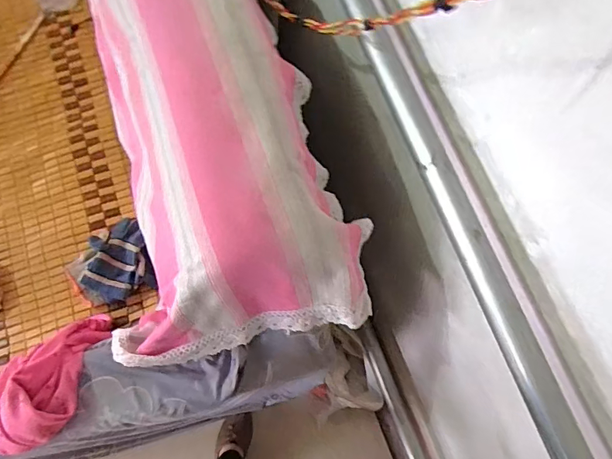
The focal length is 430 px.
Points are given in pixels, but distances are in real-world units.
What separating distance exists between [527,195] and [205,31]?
41.5cm

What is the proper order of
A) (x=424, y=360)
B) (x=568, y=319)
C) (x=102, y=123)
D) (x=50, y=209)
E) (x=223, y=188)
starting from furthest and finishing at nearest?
(x=102, y=123) → (x=50, y=209) → (x=424, y=360) → (x=223, y=188) → (x=568, y=319)

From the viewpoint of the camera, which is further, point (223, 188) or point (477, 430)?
point (477, 430)

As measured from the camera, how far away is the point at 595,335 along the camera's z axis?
0.395m

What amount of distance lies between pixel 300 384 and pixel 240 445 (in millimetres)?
419

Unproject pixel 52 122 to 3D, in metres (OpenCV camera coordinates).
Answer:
(-0.596, -0.245, 1.005)

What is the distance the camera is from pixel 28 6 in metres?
1.162

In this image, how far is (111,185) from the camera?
0.926 m

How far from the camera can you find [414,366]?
2.803ft

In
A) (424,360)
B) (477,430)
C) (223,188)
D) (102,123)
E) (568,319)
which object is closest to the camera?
(568,319)

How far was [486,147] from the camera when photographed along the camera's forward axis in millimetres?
477

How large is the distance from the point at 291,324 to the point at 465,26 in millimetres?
381

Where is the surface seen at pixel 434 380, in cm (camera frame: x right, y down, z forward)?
(23.0, 27.9, 78.2)

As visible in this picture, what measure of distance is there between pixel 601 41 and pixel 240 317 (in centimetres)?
43.6

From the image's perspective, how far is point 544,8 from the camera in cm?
37.1

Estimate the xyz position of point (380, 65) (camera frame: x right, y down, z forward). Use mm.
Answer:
(81, -181, 538)

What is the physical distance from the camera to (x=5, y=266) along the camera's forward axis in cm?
83.1

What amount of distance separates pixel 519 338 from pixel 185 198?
15.30 inches

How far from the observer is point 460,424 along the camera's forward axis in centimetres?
73.3

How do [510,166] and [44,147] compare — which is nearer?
[510,166]

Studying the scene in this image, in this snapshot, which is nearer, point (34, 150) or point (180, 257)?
point (180, 257)

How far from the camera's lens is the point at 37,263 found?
846 mm
